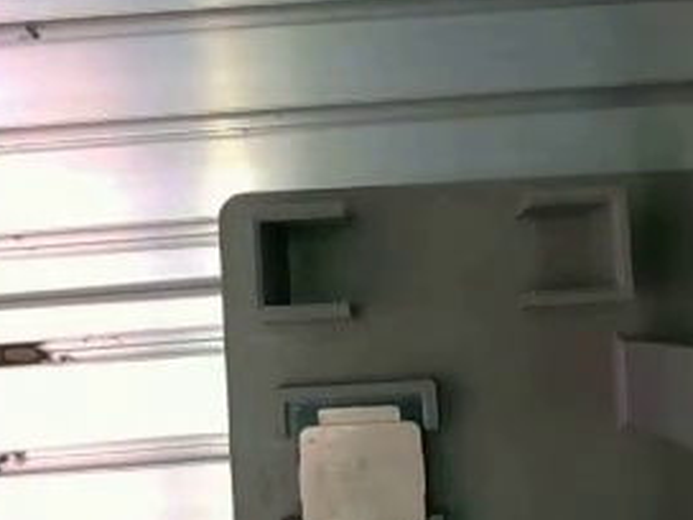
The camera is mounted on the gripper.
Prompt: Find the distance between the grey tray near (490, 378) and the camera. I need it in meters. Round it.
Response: Its depth is about 0.36 meters.

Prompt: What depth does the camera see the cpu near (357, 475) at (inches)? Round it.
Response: It's about 14 inches away.

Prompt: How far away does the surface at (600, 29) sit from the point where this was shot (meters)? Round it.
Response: The camera is 0.37 meters from the surface at (600, 29).

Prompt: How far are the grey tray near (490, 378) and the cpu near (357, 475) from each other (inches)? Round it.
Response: 2 inches

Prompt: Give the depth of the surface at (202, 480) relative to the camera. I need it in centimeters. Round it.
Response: The depth is 37 centimeters.

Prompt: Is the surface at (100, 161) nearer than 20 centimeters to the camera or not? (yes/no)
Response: No

